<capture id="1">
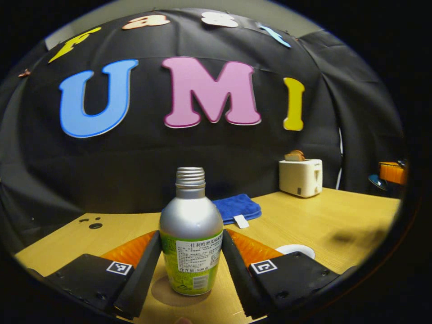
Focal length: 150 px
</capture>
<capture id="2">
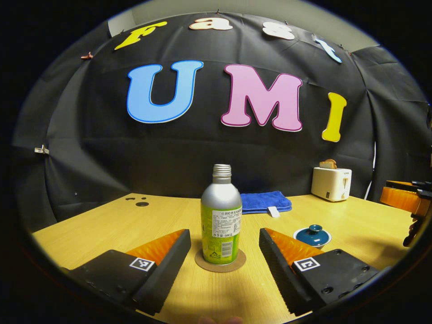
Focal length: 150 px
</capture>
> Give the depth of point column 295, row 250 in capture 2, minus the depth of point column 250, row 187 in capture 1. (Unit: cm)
-48.2 centimeters
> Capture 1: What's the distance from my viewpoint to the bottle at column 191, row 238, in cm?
approximately 9.8 centimeters
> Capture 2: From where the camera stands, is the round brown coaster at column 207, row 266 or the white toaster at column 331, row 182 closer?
the round brown coaster
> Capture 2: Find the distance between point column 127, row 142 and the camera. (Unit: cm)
approximately 52.2 centimeters
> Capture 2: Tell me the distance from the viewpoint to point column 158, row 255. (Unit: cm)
approximately 8.6 centimeters
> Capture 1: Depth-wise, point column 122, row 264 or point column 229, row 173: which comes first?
point column 122, row 264
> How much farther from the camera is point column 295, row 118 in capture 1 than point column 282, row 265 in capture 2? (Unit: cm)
50.2 centimeters
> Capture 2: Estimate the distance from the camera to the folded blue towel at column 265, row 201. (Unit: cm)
approximately 49.4 centimeters
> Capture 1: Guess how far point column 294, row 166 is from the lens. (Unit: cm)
approximately 53.5 centimeters
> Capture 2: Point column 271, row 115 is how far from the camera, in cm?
approximately 50.8 centimeters
